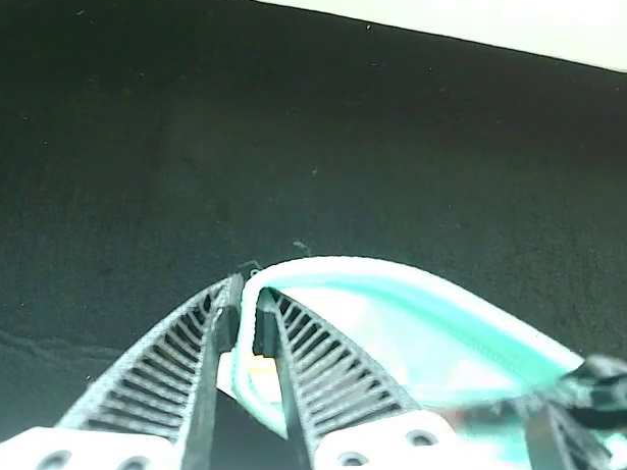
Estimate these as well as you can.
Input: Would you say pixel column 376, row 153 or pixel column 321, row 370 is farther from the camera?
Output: pixel column 376, row 153
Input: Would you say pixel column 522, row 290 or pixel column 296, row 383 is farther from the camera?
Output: pixel column 522, row 290
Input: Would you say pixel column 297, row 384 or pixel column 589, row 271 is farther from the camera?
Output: pixel column 589, row 271
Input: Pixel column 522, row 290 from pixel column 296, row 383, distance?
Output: roughly 22 centimeters
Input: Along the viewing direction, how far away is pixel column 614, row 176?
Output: roughly 28 centimeters
